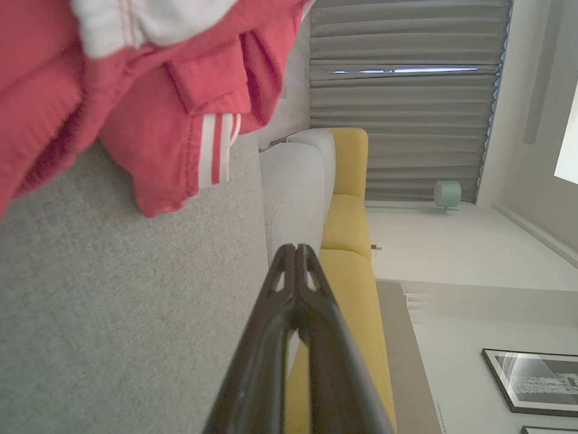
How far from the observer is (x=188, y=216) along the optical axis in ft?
0.67

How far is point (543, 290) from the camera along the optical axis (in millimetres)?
1823

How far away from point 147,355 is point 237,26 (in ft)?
0.57

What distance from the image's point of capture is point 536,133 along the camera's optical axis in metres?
2.86

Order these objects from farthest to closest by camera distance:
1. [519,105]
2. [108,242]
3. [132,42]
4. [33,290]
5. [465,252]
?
[519,105] > [465,252] > [108,242] > [33,290] > [132,42]

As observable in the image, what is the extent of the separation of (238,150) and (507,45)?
12.696 feet

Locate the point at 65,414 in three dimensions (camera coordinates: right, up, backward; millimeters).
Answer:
(-95, -84, -118)

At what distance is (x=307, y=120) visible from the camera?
10.968 ft

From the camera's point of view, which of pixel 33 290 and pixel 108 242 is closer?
pixel 33 290

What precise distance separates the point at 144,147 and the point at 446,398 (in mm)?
1818

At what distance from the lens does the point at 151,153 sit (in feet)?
0.40

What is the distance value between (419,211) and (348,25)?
2.17m

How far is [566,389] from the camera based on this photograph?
1383 millimetres

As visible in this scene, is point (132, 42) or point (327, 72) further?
point (327, 72)

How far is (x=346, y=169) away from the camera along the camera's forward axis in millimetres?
2814

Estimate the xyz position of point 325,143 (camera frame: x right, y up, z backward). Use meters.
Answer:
(0.244, 0.492, -1.984)

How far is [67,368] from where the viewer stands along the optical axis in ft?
0.39
